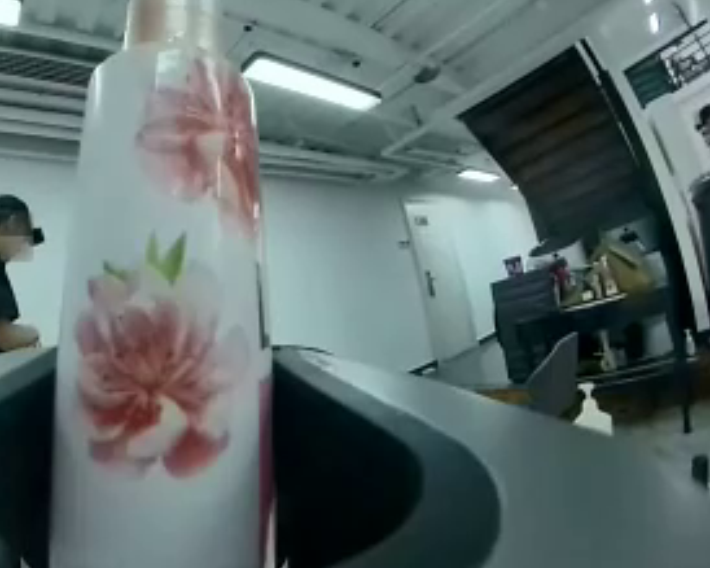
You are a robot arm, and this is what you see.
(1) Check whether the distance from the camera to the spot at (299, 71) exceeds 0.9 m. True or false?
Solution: True.
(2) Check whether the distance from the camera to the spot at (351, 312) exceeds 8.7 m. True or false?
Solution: False.
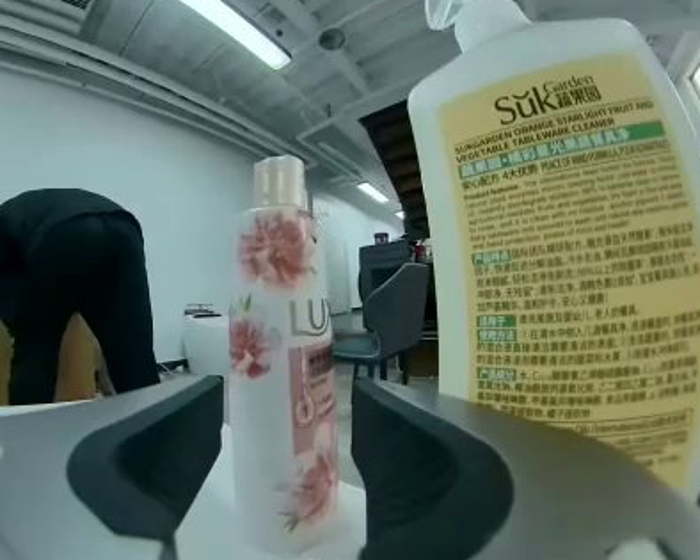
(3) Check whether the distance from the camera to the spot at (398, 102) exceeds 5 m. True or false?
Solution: False.
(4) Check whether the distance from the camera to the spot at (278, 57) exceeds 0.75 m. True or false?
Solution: True.
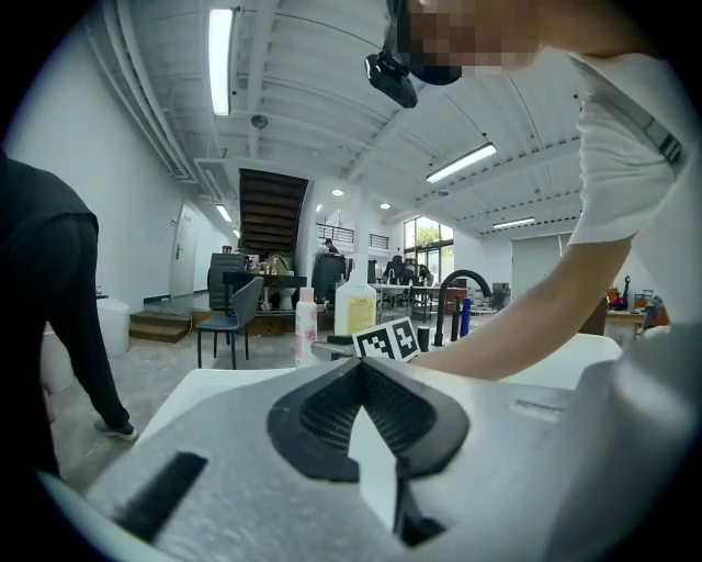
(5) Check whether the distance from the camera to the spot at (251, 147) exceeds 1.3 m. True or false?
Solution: True.
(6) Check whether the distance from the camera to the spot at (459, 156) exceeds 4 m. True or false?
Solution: False.
